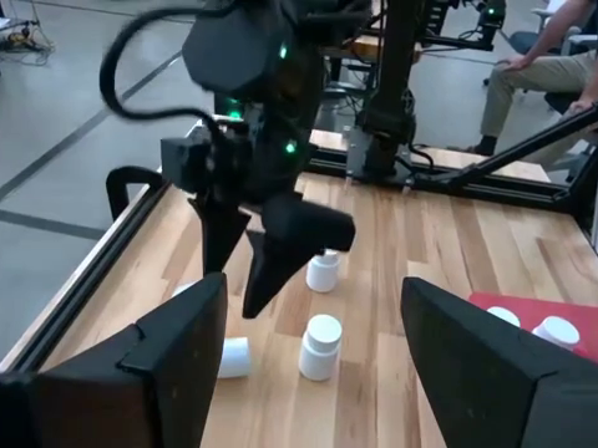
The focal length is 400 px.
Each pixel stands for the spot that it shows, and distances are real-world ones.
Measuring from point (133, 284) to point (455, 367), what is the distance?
50.8 cm

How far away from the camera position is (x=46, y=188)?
2020 millimetres

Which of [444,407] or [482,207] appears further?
[482,207]

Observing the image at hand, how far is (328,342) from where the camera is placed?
0.41m

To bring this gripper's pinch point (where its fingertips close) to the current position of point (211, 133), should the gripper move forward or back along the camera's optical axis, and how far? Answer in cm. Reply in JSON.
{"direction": "forward", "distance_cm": 16.7}

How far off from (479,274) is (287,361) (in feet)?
1.08

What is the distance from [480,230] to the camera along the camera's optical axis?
69.4 cm

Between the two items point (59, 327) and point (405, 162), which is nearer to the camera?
point (59, 327)

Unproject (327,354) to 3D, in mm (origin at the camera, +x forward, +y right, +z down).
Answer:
(415, 28, 134)

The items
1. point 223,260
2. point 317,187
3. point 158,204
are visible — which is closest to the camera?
point 223,260

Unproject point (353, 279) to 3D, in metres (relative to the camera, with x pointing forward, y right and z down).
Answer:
(0.574, 0.076, 0.078)

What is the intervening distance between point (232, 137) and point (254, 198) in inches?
1.97

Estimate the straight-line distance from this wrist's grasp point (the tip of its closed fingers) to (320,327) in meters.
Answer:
0.32

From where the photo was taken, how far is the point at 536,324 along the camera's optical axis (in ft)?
1.53

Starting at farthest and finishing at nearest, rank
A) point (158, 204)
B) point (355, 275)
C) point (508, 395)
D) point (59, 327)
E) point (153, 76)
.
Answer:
point (153, 76), point (158, 204), point (355, 275), point (59, 327), point (508, 395)

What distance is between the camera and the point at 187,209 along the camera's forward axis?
65.6 centimetres

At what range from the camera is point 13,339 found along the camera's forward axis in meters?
1.35

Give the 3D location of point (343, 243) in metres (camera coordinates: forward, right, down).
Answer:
(0.282, 0.030, 0.013)

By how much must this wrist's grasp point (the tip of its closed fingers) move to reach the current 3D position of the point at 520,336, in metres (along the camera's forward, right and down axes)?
(-0.036, 0.034, 0.000)

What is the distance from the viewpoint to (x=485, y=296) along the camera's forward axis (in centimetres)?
48.1

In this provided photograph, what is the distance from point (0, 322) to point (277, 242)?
1570mm

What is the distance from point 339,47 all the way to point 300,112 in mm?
52

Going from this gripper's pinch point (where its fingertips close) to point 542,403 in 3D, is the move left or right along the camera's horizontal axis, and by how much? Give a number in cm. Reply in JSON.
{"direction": "right", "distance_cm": 2.9}

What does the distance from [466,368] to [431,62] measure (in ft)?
14.52

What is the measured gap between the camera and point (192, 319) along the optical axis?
0.08 meters

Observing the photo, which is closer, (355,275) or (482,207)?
(355,275)

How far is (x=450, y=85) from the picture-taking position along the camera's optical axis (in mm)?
3566
